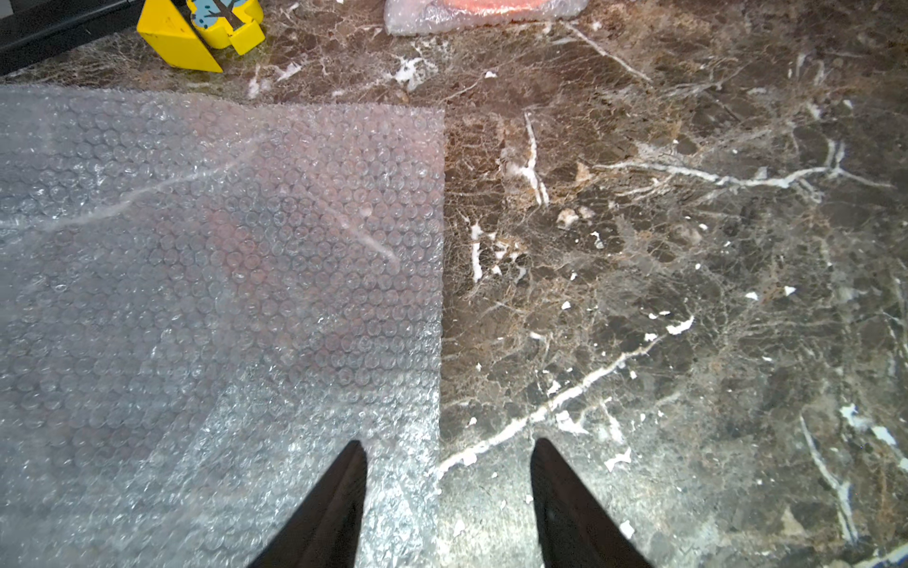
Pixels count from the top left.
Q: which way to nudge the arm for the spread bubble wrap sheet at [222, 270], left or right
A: left
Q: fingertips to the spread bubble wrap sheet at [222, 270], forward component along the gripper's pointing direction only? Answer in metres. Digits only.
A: 0.129
